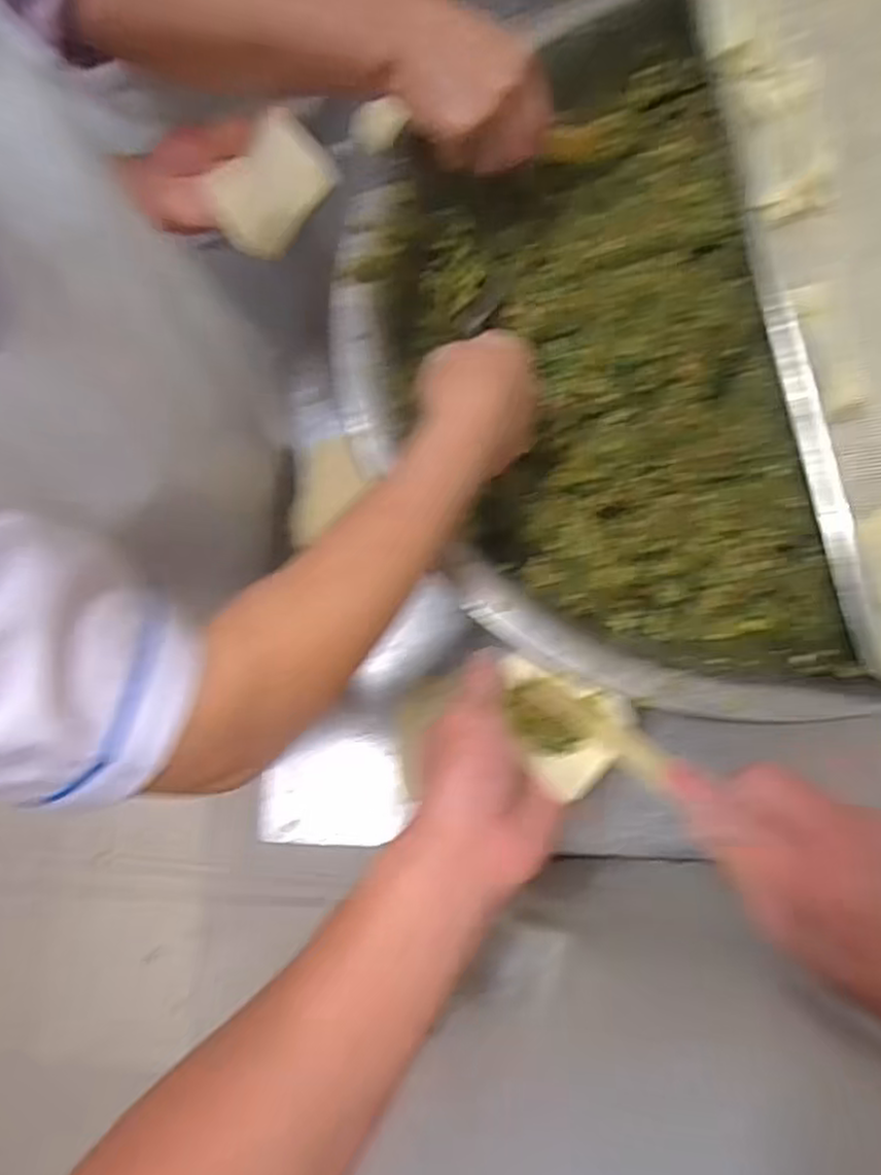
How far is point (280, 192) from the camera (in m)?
0.513
